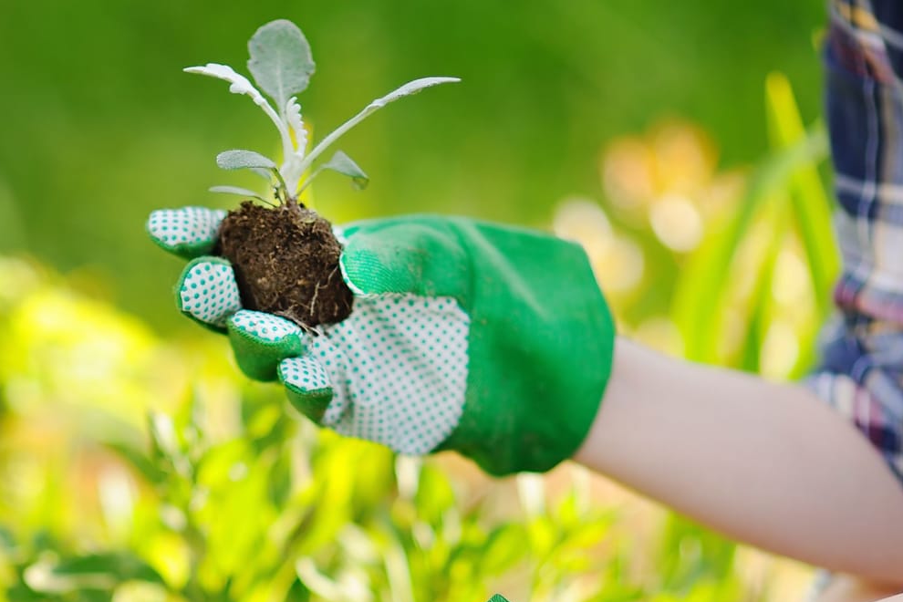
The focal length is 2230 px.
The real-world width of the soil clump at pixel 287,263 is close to 5 cm.
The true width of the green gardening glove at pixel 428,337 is 10 cm.
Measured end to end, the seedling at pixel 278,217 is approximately 12 cm.
